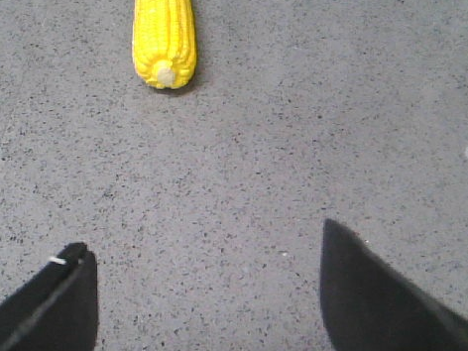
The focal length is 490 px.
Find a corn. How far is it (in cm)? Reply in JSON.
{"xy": [163, 17], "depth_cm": 37.9}
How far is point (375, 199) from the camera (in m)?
0.330
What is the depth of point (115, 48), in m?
0.427
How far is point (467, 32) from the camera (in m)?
0.441
